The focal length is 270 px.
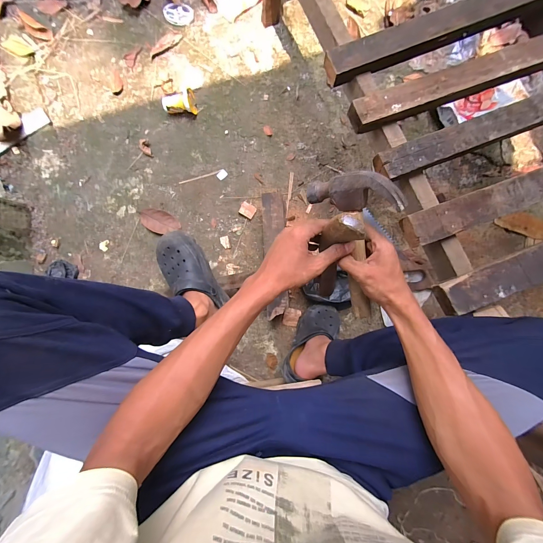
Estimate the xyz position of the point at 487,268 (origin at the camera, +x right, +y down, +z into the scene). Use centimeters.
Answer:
(40.8, -0.6, 51.3)

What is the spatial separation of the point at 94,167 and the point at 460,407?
3.531 feet

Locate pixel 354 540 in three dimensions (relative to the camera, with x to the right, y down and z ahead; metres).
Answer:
(0.076, 0.248, 0.246)

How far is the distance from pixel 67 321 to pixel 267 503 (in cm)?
29.6

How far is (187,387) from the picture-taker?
0.296 m

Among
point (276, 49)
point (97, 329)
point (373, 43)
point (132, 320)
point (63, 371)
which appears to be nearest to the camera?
point (63, 371)

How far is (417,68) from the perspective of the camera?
900mm

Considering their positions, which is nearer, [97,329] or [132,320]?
[97,329]

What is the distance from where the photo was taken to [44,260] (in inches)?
31.85

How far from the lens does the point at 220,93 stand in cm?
87.5

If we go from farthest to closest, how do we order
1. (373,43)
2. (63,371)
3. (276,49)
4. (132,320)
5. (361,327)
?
(276,49) > (361,327) > (373,43) > (132,320) > (63,371)

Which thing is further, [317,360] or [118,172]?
[118,172]

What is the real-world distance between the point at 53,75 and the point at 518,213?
5.159 feet

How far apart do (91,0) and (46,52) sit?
236mm

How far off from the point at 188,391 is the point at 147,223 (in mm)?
679

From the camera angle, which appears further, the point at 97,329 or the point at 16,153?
the point at 16,153

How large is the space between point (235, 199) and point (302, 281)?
573 millimetres

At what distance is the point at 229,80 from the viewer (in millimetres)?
882

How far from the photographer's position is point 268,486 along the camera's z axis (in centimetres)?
28.8

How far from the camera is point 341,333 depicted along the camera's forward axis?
2.681 ft

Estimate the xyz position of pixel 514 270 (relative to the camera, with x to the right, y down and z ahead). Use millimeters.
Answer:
(455, -1, 509)

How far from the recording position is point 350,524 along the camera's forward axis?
27.9 cm

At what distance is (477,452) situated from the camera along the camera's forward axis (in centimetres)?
30.8
